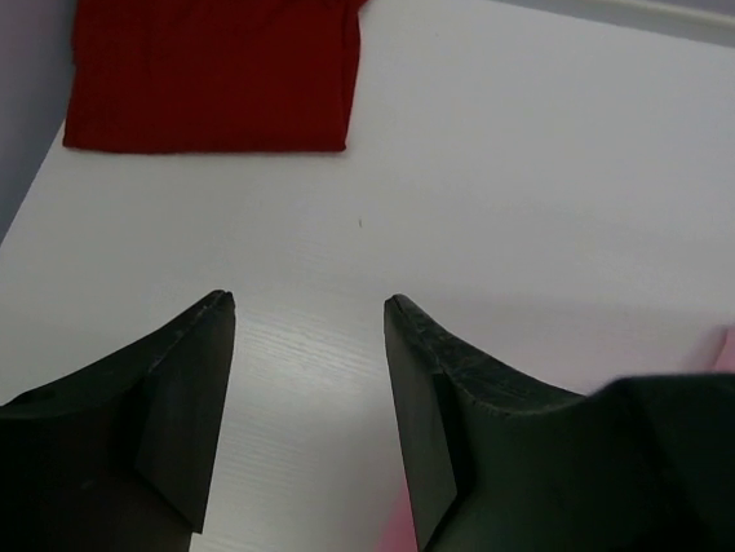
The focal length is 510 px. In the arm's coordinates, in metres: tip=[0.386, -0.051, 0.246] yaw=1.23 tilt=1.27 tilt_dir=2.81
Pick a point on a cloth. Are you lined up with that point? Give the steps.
Cloth: pixel (216, 42)
Where the gripper would land, going straight down: (335, 391)
Offset right in the picture: about -0.098 m
Offset up in the picture: about 0.285 m
Picture right, in the arm's axes = (cos(yaw), sin(yaw)) = (cos(1.23), sin(1.23)) = (0.334, 0.942)
Picture up, in the arm's axes = (-sin(yaw), cos(yaw)) = (-0.942, 0.334)
Move = offset right * picture right + offset up * picture up = -0.098 * (0.334, 0.942) + 0.285 * (-0.942, 0.334) = (-0.301, 0.003) m
New position = tip + move = (0.386, -0.051) + (-0.301, 0.003) = (0.085, -0.048) m
Length of the move = sqrt((-0.301)^2 + 0.003^2) = 0.301 m
Lined up (within 0.02 m)? 0.301 >= 0.02, so no
